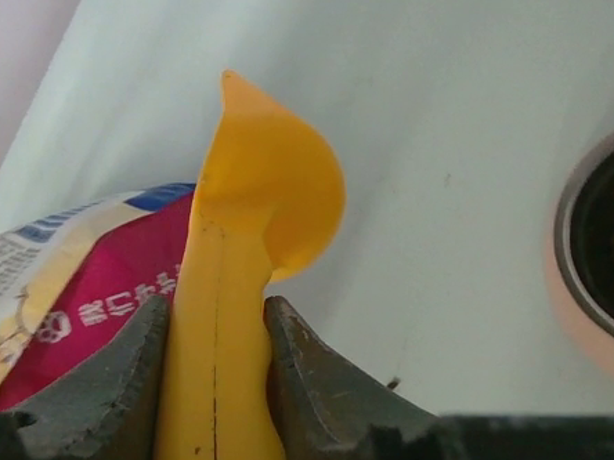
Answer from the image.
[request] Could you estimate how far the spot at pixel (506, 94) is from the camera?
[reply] 43 centimeters
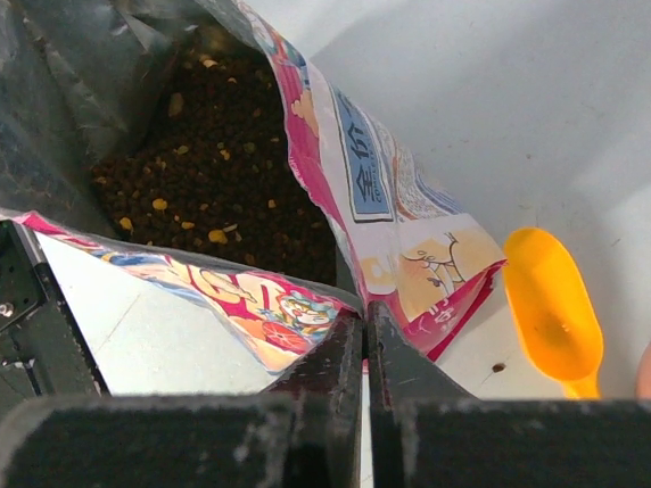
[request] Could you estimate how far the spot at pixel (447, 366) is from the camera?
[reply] 41 centimeters
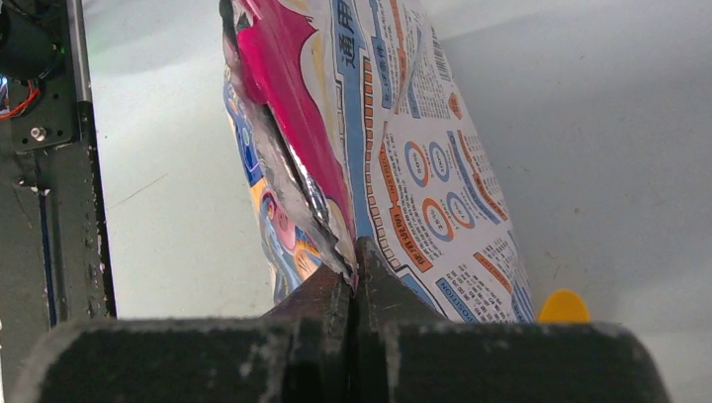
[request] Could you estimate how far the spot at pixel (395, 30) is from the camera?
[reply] 21 centimeters
